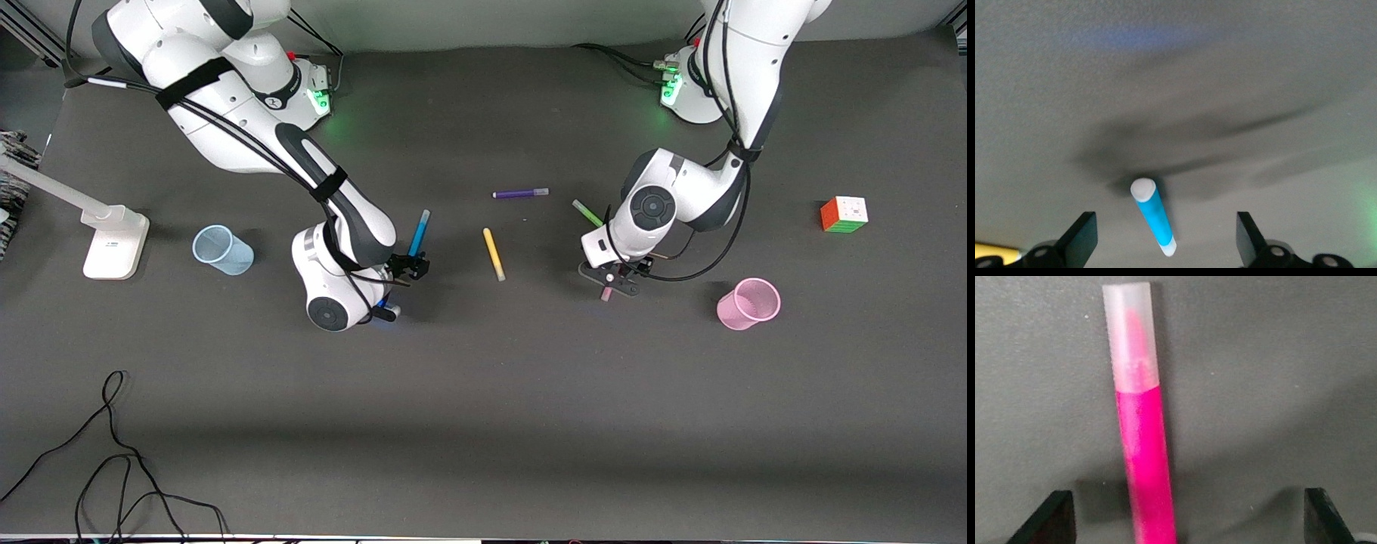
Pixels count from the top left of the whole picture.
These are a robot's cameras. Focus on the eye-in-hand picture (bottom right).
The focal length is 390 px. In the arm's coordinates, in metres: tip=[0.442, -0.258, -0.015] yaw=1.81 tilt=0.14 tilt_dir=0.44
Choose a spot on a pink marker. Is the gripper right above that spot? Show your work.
Pink marker: at (1140, 453)
Spot straight below the gripper: (1191, 515)
Error right in the image ≈ -0.016 m
Error up in the image ≈ 0.036 m
Image right, in the arm's axes = (cos(yaw), sin(yaw)) = (cos(1.81), sin(1.81)) = (-0.237, 0.972)
Image up, in the arm's axes = (-sin(yaw), cos(yaw)) = (-0.972, -0.237)
Move = error right × image right + error up × image up = -0.016 × (-0.237, 0.972) + 0.036 × (-0.972, -0.237) = (-0.031, -0.024) m
Goal = tip + move = (0.442, -0.258) + (-0.031, -0.024) = (0.411, -0.282) m
Length of the move = √((-0.031)² + (-0.024)²) = 0.039 m
Lined up (within 0.02 m)? 0.039 ≥ 0.02, so no
